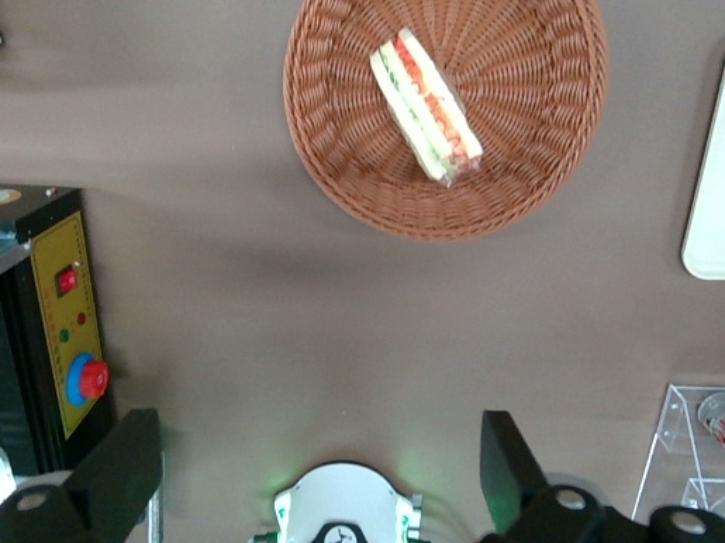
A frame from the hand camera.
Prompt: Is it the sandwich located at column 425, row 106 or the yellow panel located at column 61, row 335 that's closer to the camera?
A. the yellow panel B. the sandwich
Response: B. the sandwich

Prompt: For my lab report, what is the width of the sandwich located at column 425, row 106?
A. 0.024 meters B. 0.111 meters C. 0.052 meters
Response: C. 0.052 meters

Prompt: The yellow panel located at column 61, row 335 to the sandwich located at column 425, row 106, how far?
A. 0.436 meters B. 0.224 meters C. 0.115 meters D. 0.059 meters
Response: A. 0.436 meters

